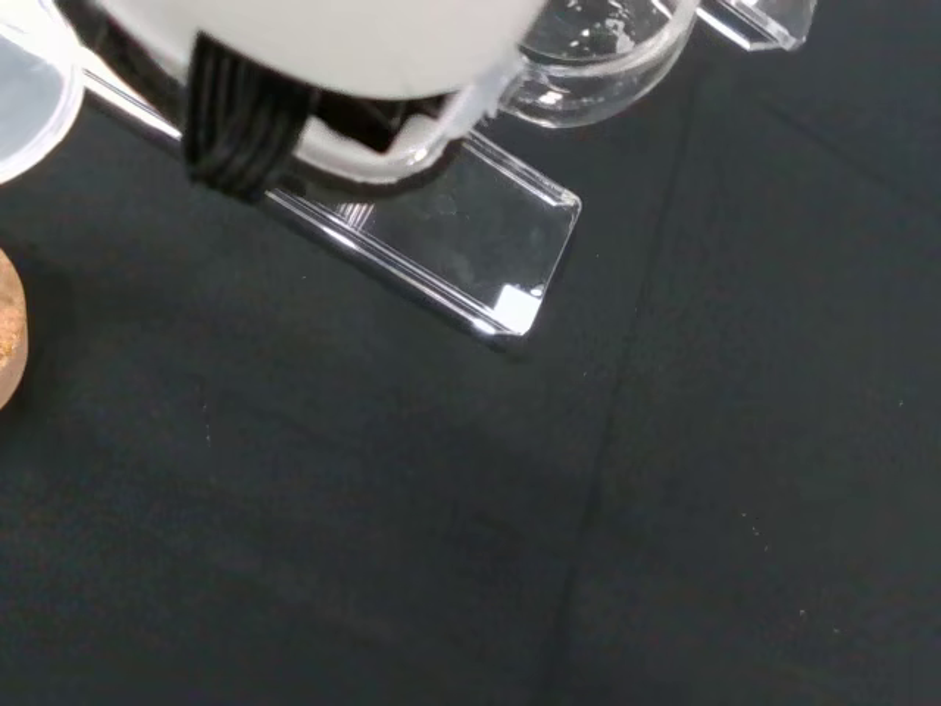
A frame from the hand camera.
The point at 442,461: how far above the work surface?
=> 0.000 metres
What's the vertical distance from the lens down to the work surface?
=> 0.333 metres
